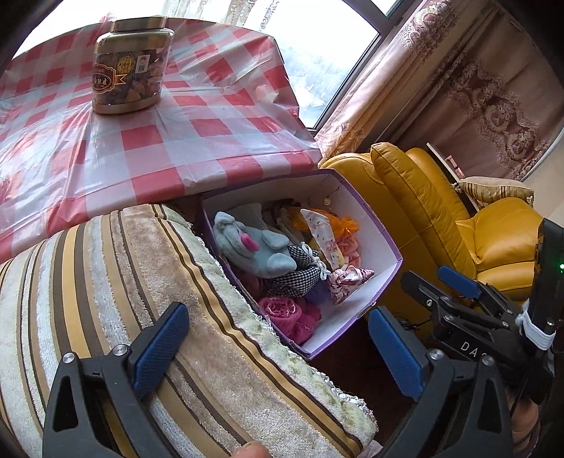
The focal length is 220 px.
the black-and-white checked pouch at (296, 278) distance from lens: 28.9 centimetres
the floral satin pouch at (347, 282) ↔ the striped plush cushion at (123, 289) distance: 29.3 centimetres
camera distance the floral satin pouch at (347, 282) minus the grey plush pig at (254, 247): 7.6 centimetres
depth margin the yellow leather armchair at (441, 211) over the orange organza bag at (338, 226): 11.4 centimetres
